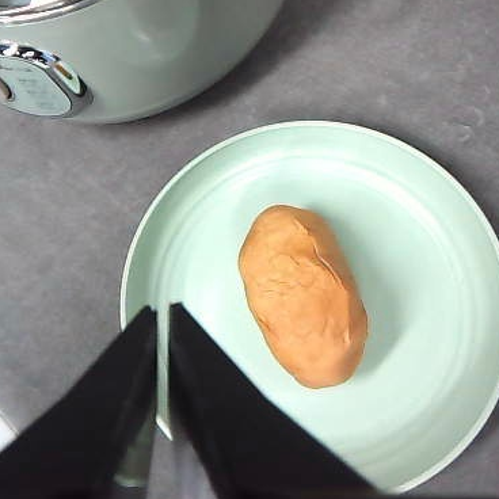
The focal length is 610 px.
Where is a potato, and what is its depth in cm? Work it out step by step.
Pixel: (304, 293)
Endpoints: (263, 211), (344, 381)
Span in the image = √((344 - 263)² + (381 - 211)²) = 188 px
Physical span ≈ 9.2 cm
Distance = focal length × physical span / span in the image = 610 × 9.2 / 188 = 29.9 cm
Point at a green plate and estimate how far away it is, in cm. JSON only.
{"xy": [422, 193], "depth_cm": 33.1}
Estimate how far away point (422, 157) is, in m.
0.326
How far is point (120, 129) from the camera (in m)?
0.425
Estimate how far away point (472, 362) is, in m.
0.299
